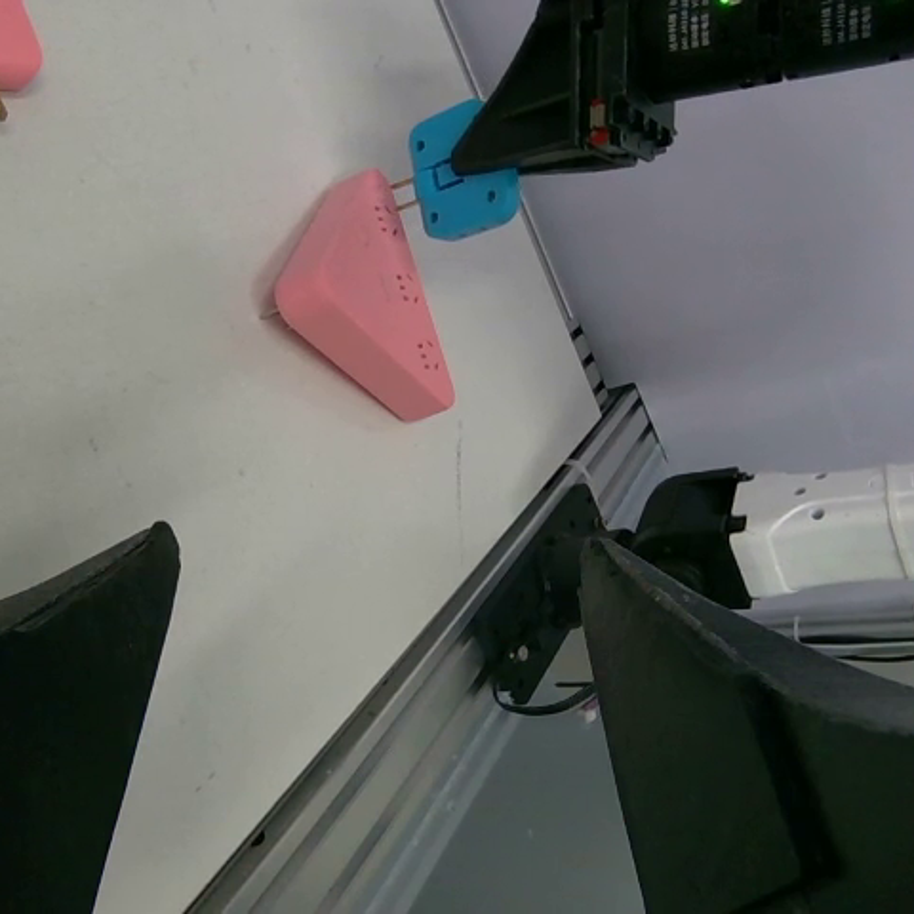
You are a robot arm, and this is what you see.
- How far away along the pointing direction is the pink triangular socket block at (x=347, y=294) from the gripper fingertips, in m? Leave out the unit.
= 0.23
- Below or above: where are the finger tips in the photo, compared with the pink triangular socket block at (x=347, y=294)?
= below
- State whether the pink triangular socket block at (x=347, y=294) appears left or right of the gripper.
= left
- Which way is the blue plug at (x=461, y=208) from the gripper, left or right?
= right
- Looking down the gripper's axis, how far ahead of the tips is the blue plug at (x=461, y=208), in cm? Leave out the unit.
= 28
